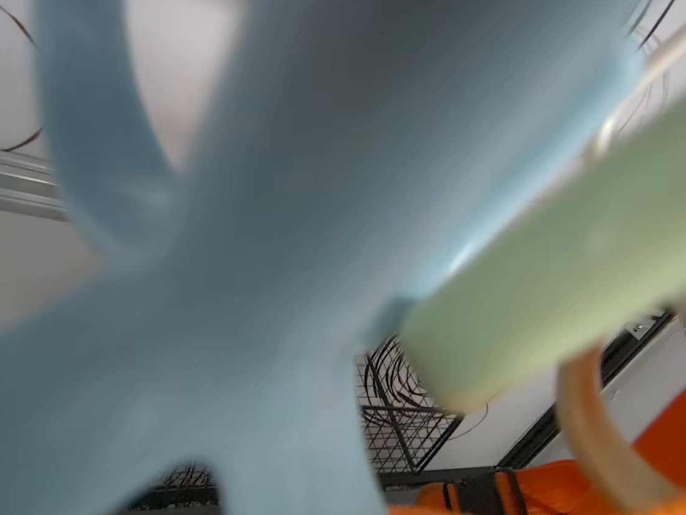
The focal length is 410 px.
What's the z-distance of the point at (5, 208) from the camera? (in inches)
Answer:
12.7 inches
For this image, determine the depth of the point at (184, 51). (in inches)
Answer:
11.8 inches
Quick one: depth of the point at (186, 69)? (in inches)
Answer:
12.2 inches
From the camera, how far is the point at (57, 209)? (in inches)
Answer:
13.0 inches
Work out how far the point at (58, 226) is from the point at (7, 252). (in inches)
Answer:
2.0 inches
Distance of the point at (58, 226) from the lens? (in inches)
Answer:
13.8 inches
What's the spatial distance between the point at (5, 208) and the point at (186, 69)? (in inches)
Answer:
7.2 inches
Depth of the point at (21, 144) from the viewer? (in inches)
Answer:
12.1 inches
